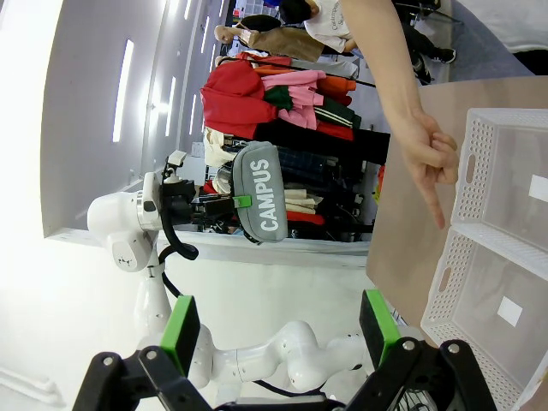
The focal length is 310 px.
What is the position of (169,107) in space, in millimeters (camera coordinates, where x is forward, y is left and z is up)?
(4102, 1544, 1490)

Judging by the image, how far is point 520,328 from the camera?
0.360m

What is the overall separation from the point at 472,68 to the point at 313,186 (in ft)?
3.966

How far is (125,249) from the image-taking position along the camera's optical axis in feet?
1.931

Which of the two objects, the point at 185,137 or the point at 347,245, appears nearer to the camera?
the point at 347,245

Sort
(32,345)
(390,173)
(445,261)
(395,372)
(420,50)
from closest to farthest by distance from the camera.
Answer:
(395,372) < (445,261) < (390,173) < (420,50) < (32,345)

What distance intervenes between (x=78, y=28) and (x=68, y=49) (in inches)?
7.55

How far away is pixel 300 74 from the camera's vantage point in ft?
5.371

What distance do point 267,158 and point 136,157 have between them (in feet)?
10.297

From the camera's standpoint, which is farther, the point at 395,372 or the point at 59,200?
the point at 59,200

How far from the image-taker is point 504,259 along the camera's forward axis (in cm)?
42.1

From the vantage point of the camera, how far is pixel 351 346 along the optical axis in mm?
855

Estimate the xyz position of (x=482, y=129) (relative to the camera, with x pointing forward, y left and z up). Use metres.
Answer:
(0.450, -0.359, 0.144)

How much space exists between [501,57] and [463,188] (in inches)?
48.77

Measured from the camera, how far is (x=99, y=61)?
2034 millimetres

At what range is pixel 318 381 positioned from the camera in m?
0.767

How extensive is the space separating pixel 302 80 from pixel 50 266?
199.2 centimetres

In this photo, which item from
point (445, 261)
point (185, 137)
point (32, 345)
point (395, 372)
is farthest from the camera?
point (185, 137)

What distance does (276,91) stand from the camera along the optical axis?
1633 millimetres

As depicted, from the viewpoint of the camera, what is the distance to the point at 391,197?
84.5 centimetres

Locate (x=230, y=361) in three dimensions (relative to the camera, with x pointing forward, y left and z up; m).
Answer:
(0.818, 0.135, -0.433)

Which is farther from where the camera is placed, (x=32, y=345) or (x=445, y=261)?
(x=32, y=345)

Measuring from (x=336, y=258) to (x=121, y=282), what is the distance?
1.449 metres
